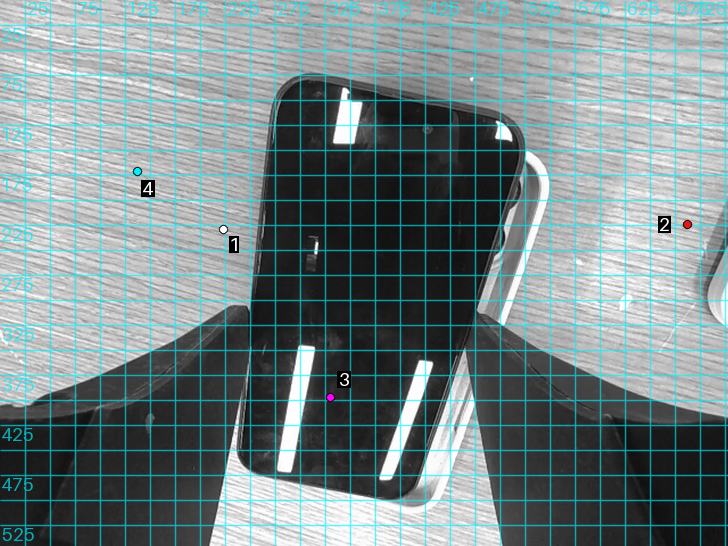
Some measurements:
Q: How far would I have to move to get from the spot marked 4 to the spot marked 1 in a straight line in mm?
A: 43 millimeters.
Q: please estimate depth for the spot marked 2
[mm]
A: 150 millimeters.
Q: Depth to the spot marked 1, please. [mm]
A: 180 millimeters.
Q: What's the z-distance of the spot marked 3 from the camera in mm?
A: 158 millimeters.
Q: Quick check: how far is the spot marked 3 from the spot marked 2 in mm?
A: 136 millimeters.
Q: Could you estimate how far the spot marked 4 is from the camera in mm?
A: 180 millimeters.
